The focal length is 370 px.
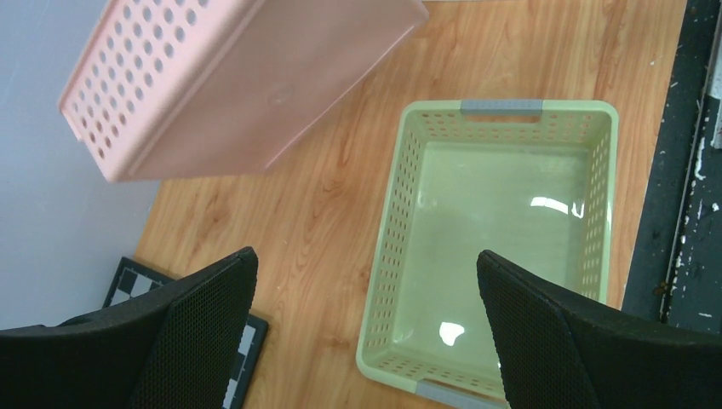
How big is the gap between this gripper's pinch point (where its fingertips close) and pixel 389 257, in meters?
0.265

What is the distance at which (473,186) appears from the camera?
446 mm

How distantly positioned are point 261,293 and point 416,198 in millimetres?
256

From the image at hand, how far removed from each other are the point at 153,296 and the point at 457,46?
505mm

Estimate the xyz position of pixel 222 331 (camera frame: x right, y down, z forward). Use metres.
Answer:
(-0.045, 0.038, 0.113)

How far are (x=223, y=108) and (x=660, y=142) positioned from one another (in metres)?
0.445

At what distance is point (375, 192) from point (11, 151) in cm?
47.2

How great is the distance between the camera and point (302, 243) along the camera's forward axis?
0.515 m

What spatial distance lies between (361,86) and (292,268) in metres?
0.281

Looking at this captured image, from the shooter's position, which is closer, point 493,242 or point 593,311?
point 593,311

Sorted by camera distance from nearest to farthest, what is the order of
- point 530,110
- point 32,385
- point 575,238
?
1. point 32,385
2. point 530,110
3. point 575,238

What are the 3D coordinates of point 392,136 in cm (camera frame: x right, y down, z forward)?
(3.4, -9.8, 50.3)

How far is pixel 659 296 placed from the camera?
36.5cm

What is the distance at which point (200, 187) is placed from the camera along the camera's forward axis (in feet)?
2.010

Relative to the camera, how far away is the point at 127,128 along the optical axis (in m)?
0.284

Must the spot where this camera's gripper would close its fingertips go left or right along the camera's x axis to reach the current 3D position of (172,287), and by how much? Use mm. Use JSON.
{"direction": "left", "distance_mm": 52}

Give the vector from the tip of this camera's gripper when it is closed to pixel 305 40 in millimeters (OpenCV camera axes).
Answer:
(-50, -156, 150)

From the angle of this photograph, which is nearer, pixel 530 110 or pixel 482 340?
pixel 530 110

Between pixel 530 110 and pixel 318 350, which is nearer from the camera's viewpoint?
pixel 530 110

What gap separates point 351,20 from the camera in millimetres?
316

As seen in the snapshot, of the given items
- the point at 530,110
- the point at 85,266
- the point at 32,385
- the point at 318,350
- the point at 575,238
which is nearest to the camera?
the point at 32,385

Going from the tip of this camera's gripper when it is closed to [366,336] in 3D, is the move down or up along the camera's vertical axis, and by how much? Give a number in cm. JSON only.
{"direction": "down", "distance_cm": 11.3}

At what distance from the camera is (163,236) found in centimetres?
61.8

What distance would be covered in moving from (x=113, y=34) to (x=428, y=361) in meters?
0.424

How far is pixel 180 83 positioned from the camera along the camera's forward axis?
0.254 metres

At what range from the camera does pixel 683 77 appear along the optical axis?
39.5 cm

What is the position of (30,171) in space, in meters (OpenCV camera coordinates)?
(-0.453, -0.049, 0.488)
